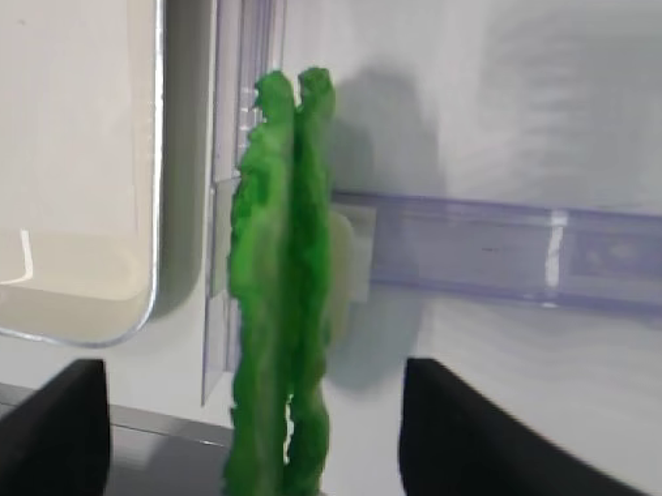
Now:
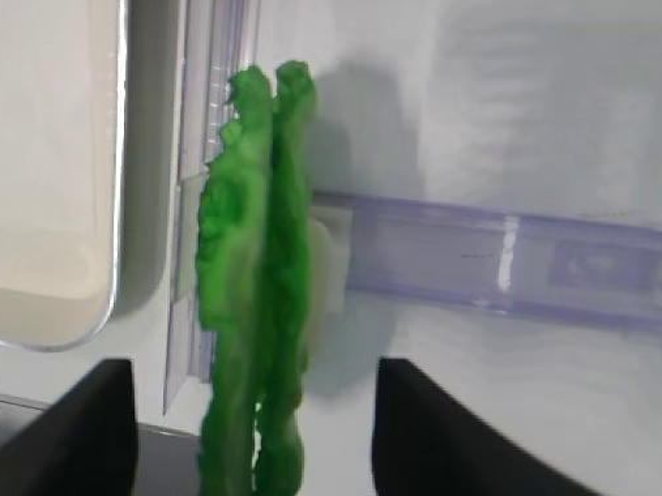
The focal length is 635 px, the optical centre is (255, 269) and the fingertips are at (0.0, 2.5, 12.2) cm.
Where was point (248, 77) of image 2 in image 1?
[271, 79]
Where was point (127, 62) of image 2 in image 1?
[163, 75]
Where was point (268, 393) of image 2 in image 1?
[294, 365]
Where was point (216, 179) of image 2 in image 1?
[244, 175]
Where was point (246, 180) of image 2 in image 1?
[269, 167]
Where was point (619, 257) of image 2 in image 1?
[640, 246]
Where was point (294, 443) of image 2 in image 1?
[319, 410]
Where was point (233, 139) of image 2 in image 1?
[258, 134]
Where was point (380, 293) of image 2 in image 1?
[405, 286]
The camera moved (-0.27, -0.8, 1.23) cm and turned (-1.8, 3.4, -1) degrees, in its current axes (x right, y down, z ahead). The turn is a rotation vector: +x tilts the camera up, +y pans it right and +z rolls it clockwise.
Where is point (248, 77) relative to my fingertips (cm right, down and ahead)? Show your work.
Match in image 1: (271, 79)
Lens distortion: small
With the camera's turn undone = (271, 79) rotated by (1.8, -3.4, 1) degrees = (237, 57)
Shift in y = 57 - 77 = -20 px
Pixels from centre = 57 - 269 = -212 px
Depth = (focal length · move down - pixels from centre · move ahead) / shift = (635 · (-0.8) - (-212) · 1.23) / (-20) = (-508 - (-260.76)) / (-20) = -247.24 / (-20) = 12.4 cm
Right of the camera = (x - centre x) · depth / focal length = (248 - 255) · 12.4 / 635 = -0.1 cm
Down from the camera = (y - centre y) · depth / focal length = (77 - 269) · 12.4 / 635 = -3.7 cm
From the fingertips = (right, down, depth) - fingertips = (-0.1, -3.7, 12.4) - (0.0, 2.5, 12.2) = (-0.1, -6.2, 0.2) cm
If I closed now, would that point be between the fingertips? no
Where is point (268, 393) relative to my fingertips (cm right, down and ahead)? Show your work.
Match in image 1: (294, 365)
Lens distortion: small
With the camera's turn undone = (294, 365) rotated by (1.8, -3.4, 1) degrees = (255, 345)
Shift in y = 345 - 393 = -48 px
Pixels from centre = 345 - 269 = 76 px
Depth = (focal length · move down - pixels from centre · move ahead) / shift = (635 · (-0.8) - 76 · 1.23) / (-48) = (-508 - 93.48) / (-48) = -601.48 / (-48) = 12.5 cm
Right of the camera = (x - centre x) · depth / focal length = (268 - 255) · 12.5 / 635 = 0.3 cm
Down from the camera = (y - centre y) · depth / focal length = (393 - 269) · 12.5 / 635 = 2.4 cm
From the fingertips = (right, down, depth) - fingertips = (0.3, 2.4, 12.5) - (0.0, 2.5, 12.2) = (0.3, -0.1, 0.3) cm
If I closed now, would that point be between the fingertips? yes
